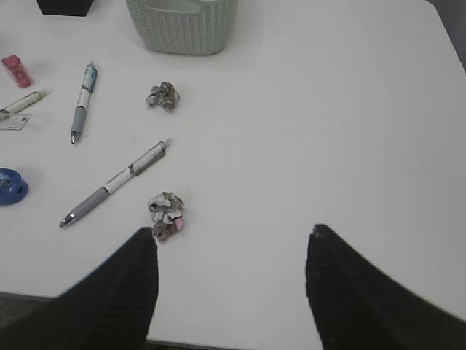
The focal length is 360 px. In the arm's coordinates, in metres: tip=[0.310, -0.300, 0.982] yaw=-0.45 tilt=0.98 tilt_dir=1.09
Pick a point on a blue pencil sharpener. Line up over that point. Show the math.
Blue pencil sharpener: pixel (13, 187)
Spot straight below the gripper: (218, 326)
Error right in the picture ≈ -0.209 m
Error up in the picture ≈ 0.133 m
Picture right, in the arm's axes = (cos(yaw), sin(yaw)) = (cos(-0.45), sin(-0.45)) = (0.900, -0.435)
Picture up, in the arm's axes = (-sin(yaw), cos(yaw)) = (0.435, 0.900)
Move = error right * picture right + error up * picture up = -0.209 * (0.900, -0.435) + 0.133 * (0.435, 0.900) = (-0.130, 0.211) m
Target = tip + move = (0.310, -0.300) + (-0.130, 0.211) = (0.180, -0.089) m
Length of the move = sqrt((-0.130)^2 + 0.211^2) = 0.248 m
Lined up already (within 0.02 m)? 0.248 >= 0.02, so no
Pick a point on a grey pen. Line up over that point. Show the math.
Grey pen: pixel (91, 73)
Spot straight below the gripper: (218, 326)
Error right in the picture ≈ -0.173 m
Error up in the picture ≈ 0.321 m
Picture right, in the arm's axes = (cos(yaw), sin(yaw)) = (cos(-0.45), sin(-0.45)) = (0.900, -0.435)
Picture up, in the arm's axes = (-sin(yaw), cos(yaw)) = (0.435, 0.900)
Move = error right * picture right + error up * picture up = -0.173 * (0.900, -0.435) + 0.321 * (0.435, 0.900) = (-0.016, 0.364) m
Target = tip + move = (0.310, -0.300) + (-0.016, 0.364) = (0.294, 0.064) m
Length of the move = sqrt((-0.016)^2 + 0.364^2) = 0.364 m
Lined up already (within 0.02 m)? 0.364 >= 0.02, so no
